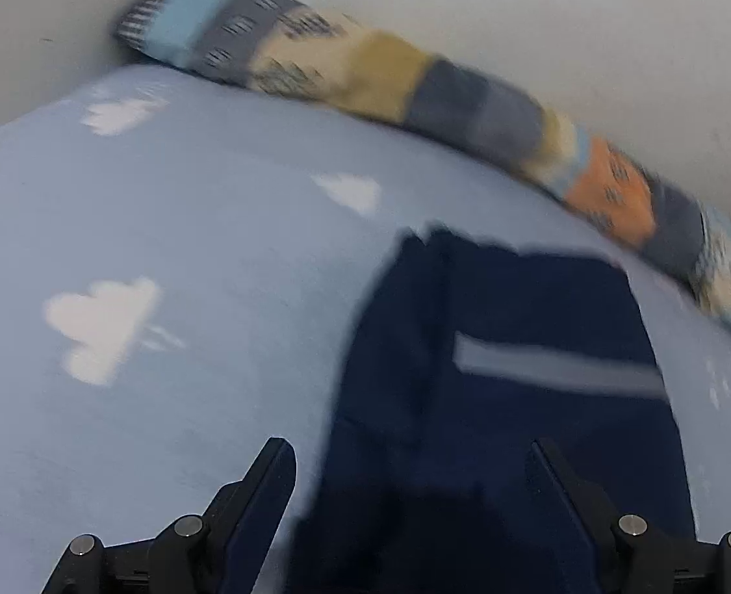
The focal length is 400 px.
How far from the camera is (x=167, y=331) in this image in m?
0.254

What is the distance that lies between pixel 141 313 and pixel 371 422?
18.1cm

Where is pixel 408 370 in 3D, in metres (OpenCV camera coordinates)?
(0.028, 0.048, 0.257)

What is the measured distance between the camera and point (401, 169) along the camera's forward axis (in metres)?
0.533

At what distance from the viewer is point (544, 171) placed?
23.98 inches

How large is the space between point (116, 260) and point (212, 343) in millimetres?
124

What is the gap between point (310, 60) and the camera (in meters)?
0.590

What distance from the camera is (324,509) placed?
17.6 cm

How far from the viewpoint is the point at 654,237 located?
0.586 metres

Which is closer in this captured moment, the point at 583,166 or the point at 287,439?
the point at 287,439

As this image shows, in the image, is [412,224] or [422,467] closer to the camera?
[422,467]

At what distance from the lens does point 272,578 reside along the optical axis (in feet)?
0.531

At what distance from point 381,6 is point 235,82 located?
590 millimetres

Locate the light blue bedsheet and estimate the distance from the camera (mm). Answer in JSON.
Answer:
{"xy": [154, 216], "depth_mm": 335}

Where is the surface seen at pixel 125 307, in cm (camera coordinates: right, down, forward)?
(-17.8, 0.3, 25.6)

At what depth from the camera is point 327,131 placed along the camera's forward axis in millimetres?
569

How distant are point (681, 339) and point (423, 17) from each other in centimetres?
101.5

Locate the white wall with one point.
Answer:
[544, 1]

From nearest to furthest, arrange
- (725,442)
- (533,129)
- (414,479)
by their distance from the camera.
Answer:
(414,479) → (725,442) → (533,129)
